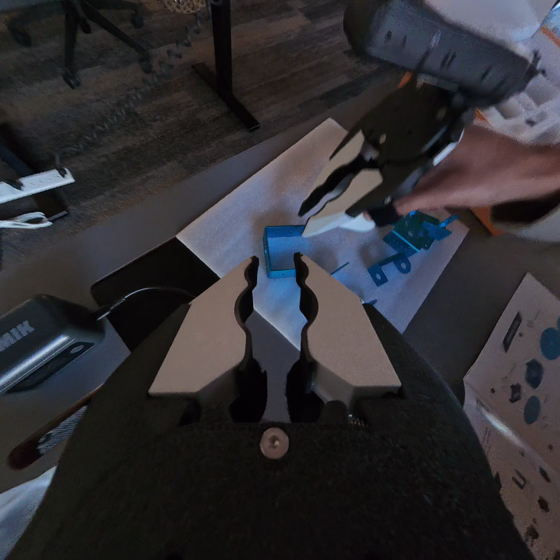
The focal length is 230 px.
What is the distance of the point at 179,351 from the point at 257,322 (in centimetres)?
19.3

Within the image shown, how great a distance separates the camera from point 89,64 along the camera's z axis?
128.8 cm

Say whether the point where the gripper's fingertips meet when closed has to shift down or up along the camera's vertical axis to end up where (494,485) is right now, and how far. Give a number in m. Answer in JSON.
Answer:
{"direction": "down", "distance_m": 0.056}

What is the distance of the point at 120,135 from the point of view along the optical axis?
3.899 feet

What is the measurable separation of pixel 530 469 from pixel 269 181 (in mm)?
443

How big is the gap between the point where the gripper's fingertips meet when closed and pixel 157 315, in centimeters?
17.2

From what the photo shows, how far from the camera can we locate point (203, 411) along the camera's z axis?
2.52 inches

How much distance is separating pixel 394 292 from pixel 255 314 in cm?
17.9

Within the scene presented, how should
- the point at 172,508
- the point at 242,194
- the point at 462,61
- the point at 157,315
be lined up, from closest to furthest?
the point at 172,508
the point at 462,61
the point at 157,315
the point at 242,194

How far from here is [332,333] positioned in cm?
8.2

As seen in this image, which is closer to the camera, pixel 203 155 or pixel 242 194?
pixel 242 194

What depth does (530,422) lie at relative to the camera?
0.28 metres

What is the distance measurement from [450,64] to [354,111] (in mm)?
316

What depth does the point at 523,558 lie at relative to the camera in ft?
0.13

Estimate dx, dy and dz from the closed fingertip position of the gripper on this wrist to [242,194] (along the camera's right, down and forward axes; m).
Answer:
(-0.049, -0.098, 0.156)

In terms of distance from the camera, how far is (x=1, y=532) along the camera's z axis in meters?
0.15

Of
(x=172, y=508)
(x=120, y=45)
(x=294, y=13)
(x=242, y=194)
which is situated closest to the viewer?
(x=172, y=508)

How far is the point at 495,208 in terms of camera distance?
238mm

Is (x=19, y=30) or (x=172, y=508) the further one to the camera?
(x=19, y=30)

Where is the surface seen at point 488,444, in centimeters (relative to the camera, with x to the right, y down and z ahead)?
(21.9, 17.2, 24.6)

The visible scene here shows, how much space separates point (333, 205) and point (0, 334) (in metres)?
0.29

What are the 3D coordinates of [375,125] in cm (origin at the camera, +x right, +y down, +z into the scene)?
(8.3, -13.4, 20.3)

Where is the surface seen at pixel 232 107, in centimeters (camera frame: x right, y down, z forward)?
(-27.1, -97.7, 132.8)

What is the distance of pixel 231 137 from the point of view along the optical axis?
4.278 feet

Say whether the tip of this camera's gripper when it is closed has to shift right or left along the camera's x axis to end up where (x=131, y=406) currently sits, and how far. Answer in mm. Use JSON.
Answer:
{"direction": "left", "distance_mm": 38}

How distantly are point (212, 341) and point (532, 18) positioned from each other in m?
0.78
